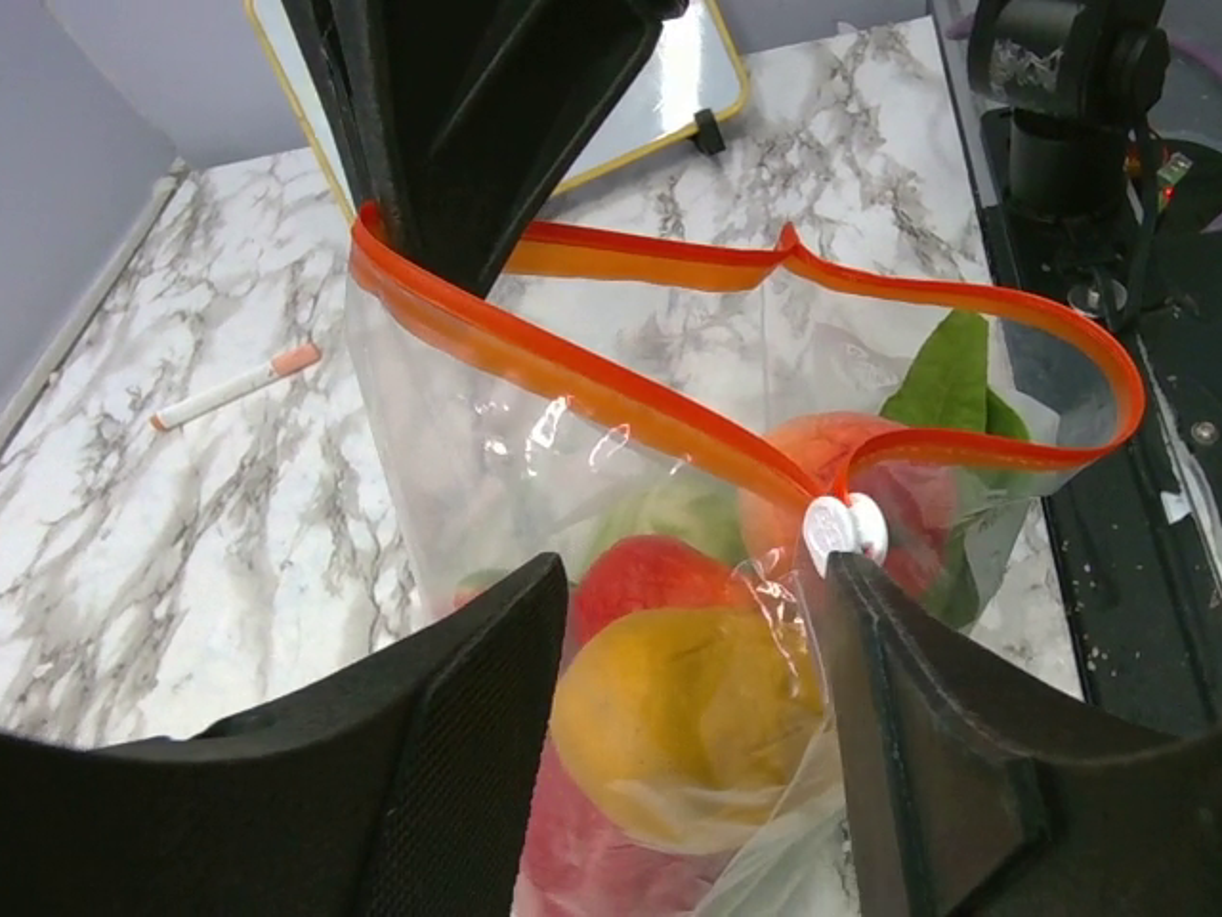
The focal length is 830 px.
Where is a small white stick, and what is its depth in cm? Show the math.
Pixel: (233, 388)
Edges: (153, 427), (320, 348)
Size in pixels = √((320 - 153)² + (427 - 348)²) = 185 px
True size ≈ 12.8 cm
Distance = focal length × true size / size in pixels = 830 × 12.8 / 185 = 57.4 cm
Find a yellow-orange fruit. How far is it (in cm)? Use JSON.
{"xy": [682, 717], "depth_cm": 17.3}
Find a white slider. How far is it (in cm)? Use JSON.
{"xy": [844, 530], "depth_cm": 15.3}
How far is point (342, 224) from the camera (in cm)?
67.5
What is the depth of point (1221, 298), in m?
0.43
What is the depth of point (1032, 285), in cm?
45.9
